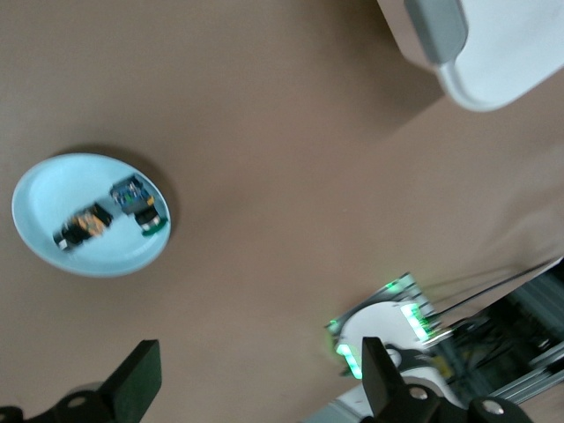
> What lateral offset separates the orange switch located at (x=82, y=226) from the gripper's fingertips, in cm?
Left by 25.0 centimeters
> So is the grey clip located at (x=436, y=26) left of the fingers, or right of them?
Right
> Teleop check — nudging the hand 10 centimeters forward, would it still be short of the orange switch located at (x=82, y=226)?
Yes
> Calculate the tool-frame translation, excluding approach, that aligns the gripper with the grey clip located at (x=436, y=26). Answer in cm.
Right by 13.5 centimeters, up by 20.6 centimeters
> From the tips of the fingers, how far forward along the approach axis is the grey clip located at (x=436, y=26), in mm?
~132 millimeters
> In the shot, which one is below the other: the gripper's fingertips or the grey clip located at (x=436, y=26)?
The gripper's fingertips
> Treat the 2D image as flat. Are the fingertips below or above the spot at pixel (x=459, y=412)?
Above
